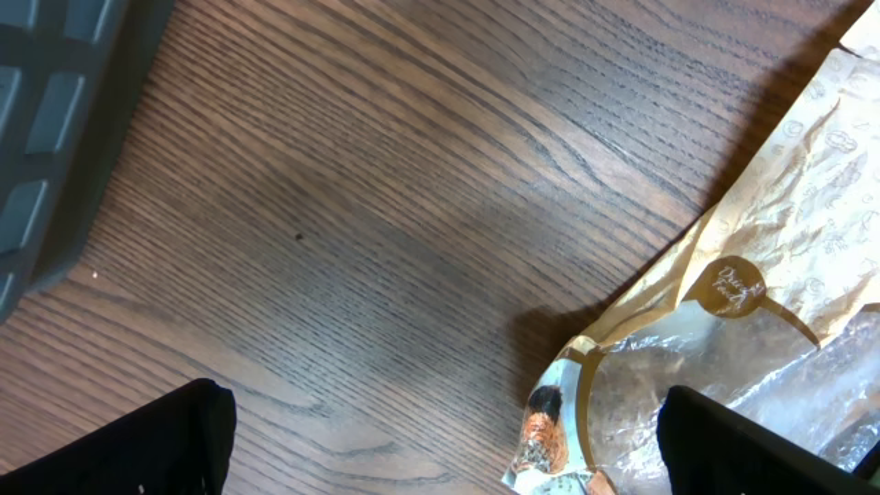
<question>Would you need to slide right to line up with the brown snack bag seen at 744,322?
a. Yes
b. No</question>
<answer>a</answer>
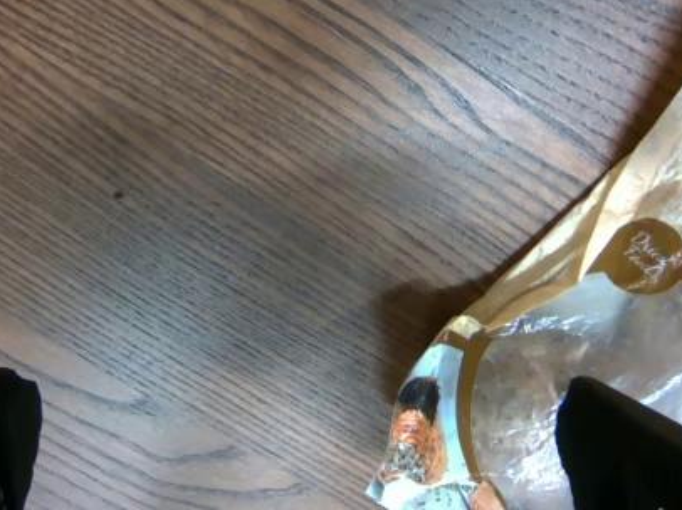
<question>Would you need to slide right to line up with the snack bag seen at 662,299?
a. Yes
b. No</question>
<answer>a</answer>
